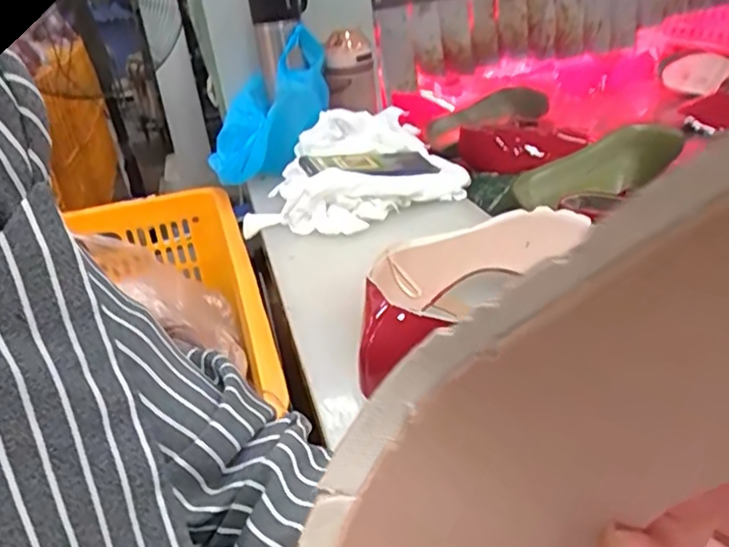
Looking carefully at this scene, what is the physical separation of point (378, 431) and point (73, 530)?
13.1cm

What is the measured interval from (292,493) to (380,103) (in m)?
0.860

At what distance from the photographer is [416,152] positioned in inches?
35.02

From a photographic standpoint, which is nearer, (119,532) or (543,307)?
(543,307)

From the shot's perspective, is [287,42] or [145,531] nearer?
[145,531]

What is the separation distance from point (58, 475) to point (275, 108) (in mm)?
778

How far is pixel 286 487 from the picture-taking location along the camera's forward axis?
276mm

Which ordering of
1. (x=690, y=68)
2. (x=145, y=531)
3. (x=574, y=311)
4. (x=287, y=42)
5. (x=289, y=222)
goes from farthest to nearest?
(x=690, y=68) → (x=287, y=42) → (x=289, y=222) → (x=145, y=531) → (x=574, y=311)

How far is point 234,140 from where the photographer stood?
2.941 ft

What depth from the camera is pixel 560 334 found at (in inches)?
3.34

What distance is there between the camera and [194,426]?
279mm

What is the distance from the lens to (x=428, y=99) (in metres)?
1.386

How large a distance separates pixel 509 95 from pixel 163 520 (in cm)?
114.7

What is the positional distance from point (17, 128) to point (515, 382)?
0.637 ft

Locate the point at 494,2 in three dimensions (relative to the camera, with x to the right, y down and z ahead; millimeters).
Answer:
(221, -458, 1077)

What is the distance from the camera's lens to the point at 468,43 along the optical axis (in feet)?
3.555

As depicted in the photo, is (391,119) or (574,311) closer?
(574,311)

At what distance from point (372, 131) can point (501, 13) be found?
37.4cm

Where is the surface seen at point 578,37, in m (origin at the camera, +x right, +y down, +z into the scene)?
(0.389, -0.429, 1.155)

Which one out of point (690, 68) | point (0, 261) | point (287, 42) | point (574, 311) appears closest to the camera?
point (574, 311)

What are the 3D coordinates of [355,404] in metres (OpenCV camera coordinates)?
(-0.008, 0.107, 0.521)

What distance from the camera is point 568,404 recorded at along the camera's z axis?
0.325ft

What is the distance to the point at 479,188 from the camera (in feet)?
3.279
